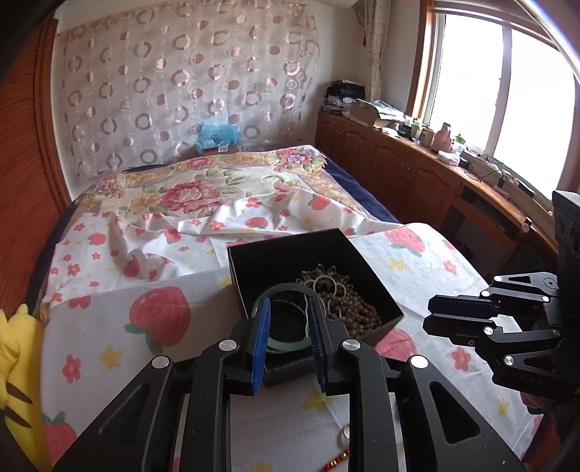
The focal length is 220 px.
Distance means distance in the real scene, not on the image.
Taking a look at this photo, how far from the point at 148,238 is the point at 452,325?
2.530 ft

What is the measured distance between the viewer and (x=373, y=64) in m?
1.37

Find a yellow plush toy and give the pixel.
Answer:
[15,359]

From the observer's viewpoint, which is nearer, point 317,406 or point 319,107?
point 317,406

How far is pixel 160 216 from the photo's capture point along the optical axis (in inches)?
28.80

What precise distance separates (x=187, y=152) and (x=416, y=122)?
75.47 inches

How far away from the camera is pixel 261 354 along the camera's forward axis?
0.267 ft

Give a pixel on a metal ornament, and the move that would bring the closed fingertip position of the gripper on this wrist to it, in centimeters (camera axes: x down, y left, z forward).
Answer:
(348, 309), offset (2.7, -5.9, 8.1)

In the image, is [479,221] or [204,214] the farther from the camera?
[479,221]

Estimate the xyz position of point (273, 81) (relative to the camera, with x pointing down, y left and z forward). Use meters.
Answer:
(-1.414, 0.144, 1.524)

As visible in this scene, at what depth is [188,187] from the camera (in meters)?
0.95

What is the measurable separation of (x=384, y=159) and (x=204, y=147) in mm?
1397

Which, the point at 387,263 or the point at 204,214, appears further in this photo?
the point at 204,214

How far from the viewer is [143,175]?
97.1cm

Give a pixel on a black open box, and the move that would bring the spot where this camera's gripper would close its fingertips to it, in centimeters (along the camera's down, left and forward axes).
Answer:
[279,254], offset (-2.7, 1.1, 10.4)

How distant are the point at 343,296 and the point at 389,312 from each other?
55 mm

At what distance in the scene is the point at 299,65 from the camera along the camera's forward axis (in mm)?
1480

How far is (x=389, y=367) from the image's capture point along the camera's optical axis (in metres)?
0.07

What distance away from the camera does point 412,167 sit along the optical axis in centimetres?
121.2

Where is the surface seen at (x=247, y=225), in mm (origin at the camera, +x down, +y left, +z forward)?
(-76, 148, 765)
